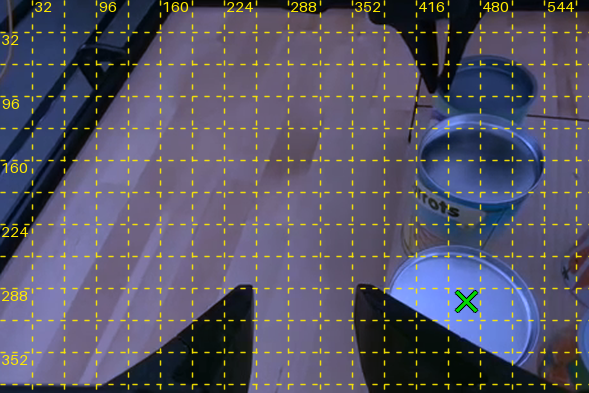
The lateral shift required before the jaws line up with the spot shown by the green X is 0.089 m to the right.
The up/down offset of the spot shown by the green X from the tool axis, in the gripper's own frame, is 0.047 m down.
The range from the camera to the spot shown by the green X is 0.202 m.
